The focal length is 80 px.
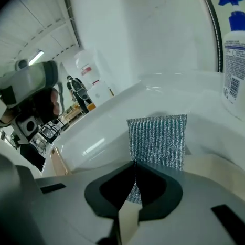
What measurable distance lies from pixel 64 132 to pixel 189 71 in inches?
18.27

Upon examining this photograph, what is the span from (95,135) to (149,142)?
0.567 feet

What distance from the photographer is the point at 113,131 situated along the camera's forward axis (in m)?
0.198

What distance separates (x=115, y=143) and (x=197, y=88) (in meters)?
0.231

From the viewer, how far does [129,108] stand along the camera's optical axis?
0.833 ft

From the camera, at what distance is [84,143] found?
226 mm

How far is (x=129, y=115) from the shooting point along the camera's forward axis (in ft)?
0.728

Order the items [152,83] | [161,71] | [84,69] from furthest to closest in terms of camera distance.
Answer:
[84,69], [152,83], [161,71]

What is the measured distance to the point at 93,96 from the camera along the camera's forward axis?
1.175m

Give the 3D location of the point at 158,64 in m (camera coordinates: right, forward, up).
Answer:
(0.120, 0.229, 0.212)

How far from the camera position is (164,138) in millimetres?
98

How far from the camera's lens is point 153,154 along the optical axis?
0.102m

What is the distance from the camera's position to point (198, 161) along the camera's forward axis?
0.092m

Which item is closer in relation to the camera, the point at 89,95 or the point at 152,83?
the point at 152,83

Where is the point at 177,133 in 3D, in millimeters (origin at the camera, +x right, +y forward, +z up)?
(74, 92, -15)

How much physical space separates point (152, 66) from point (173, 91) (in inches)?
6.06

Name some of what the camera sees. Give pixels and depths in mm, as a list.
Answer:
- scrubber (159, 143): 100 mm

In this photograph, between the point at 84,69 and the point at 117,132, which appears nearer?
the point at 117,132
